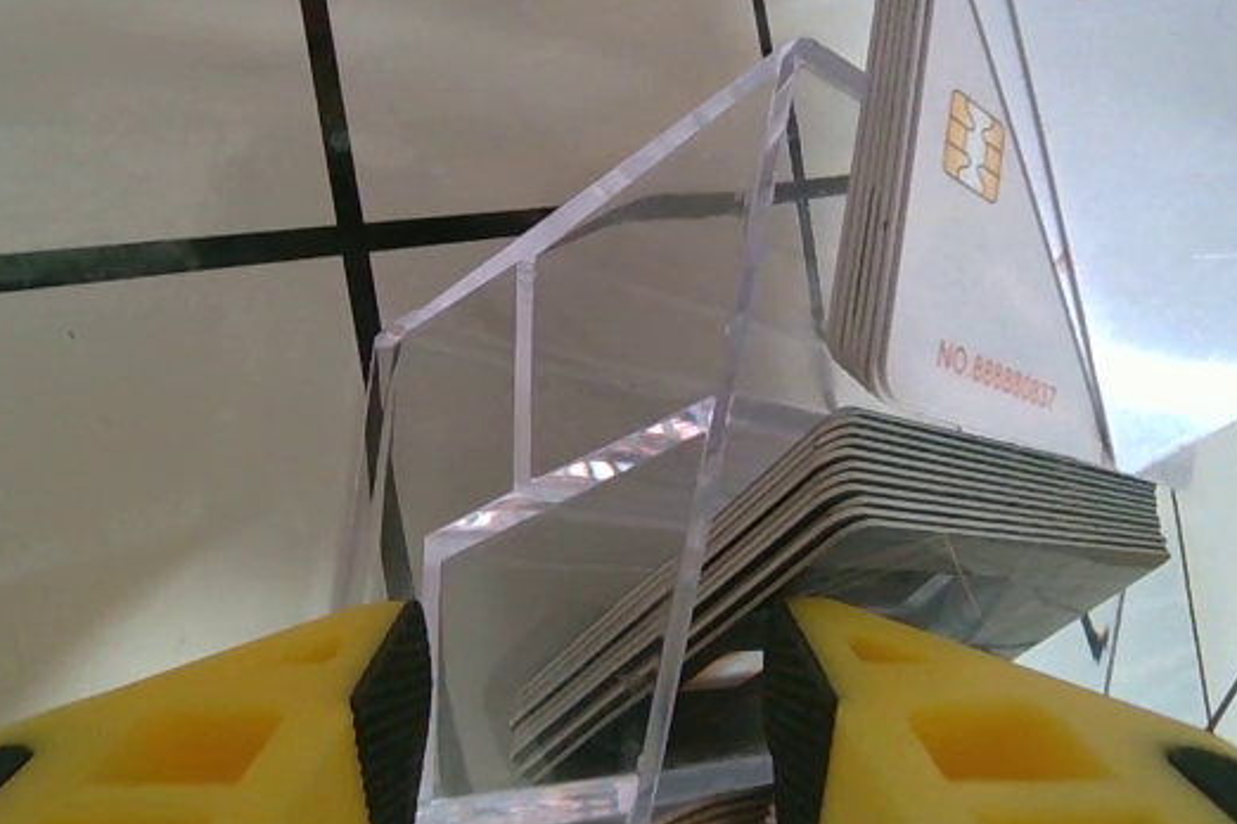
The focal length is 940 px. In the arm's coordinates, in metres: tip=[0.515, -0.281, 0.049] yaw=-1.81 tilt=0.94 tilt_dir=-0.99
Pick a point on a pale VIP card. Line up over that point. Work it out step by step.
Pale VIP card: pixel (979, 358)
Spot straight below the gripper: (592, 647)
Offset right in the image: about 0.025 m
Offset up in the image: about 0.028 m
Image right, in the arm's axes = (cos(yaw), sin(yaw)) = (cos(-1.81), sin(-1.81)) = (-0.237, -0.972)
Image up, in the arm's axes = (-sin(yaw), cos(yaw)) = (0.972, -0.237)
Move = offset right * image right + offset up * image up = 0.025 * (-0.237, -0.972) + 0.028 * (0.972, -0.237) = (0.021, -0.031) m
New position = tip + move = (0.515, -0.281) + (0.021, -0.031) = (0.536, -0.312) m
Length of the move = sqrt(0.021^2 + (-0.031)^2) = 0.037 m
Already lined up (within 0.02 m)? 0.037 >= 0.02, so no
